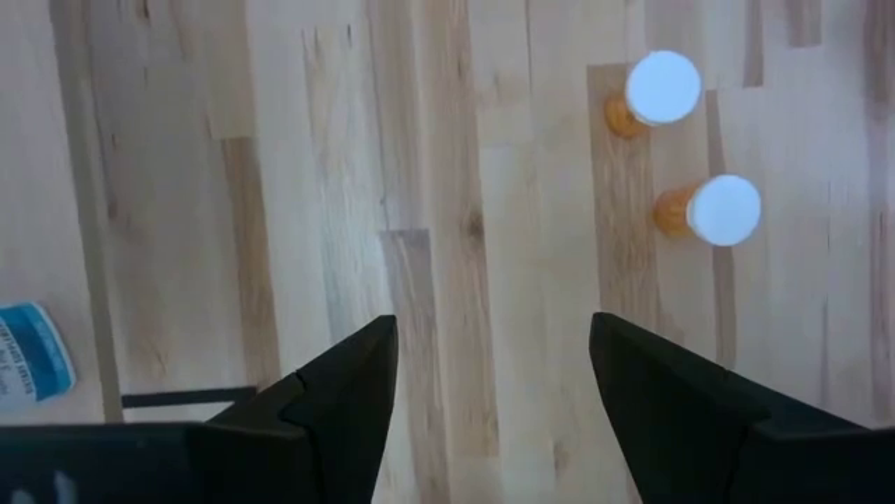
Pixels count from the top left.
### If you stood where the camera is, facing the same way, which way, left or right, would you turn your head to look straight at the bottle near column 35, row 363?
left

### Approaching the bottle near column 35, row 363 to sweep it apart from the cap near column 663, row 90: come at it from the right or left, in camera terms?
right

